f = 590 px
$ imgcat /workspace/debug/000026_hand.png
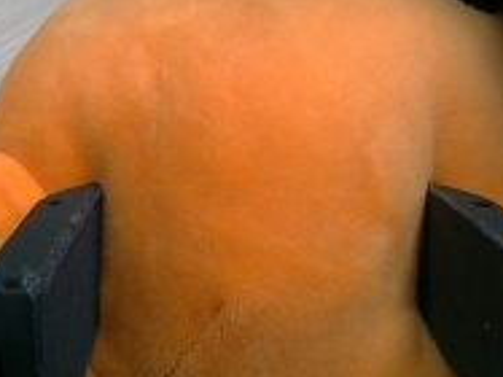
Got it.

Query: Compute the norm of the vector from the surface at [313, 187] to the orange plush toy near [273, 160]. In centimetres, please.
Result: about 0.7 centimeters
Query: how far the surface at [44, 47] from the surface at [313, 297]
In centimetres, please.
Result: about 5.8 centimeters
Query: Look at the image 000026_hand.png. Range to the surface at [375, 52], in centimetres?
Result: about 8.8 centimeters
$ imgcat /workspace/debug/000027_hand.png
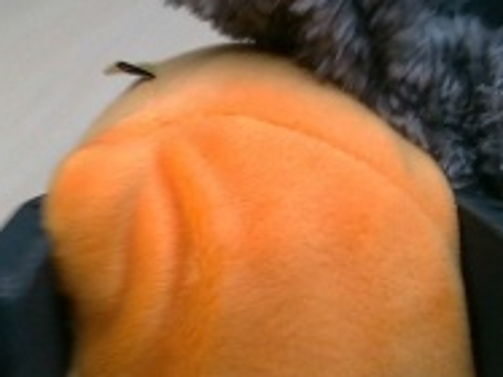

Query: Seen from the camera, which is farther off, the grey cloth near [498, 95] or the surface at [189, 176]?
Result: the grey cloth near [498, 95]
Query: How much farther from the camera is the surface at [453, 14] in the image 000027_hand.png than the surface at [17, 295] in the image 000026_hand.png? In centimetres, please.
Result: 3.8 centimeters
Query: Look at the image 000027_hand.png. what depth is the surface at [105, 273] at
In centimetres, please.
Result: about 7.6 centimeters
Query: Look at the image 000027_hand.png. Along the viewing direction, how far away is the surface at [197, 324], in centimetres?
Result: about 7.3 centimeters
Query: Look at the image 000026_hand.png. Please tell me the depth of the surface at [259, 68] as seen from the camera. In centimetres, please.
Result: about 8.4 centimeters
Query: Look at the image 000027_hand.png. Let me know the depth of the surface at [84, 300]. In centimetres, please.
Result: about 7.8 centimeters
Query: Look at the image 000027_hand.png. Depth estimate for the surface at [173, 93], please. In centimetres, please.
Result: about 8.5 centimeters
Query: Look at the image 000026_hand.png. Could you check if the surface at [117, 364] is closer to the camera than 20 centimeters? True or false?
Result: true
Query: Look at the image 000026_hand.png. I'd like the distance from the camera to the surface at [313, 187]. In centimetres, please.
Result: about 8.2 centimeters
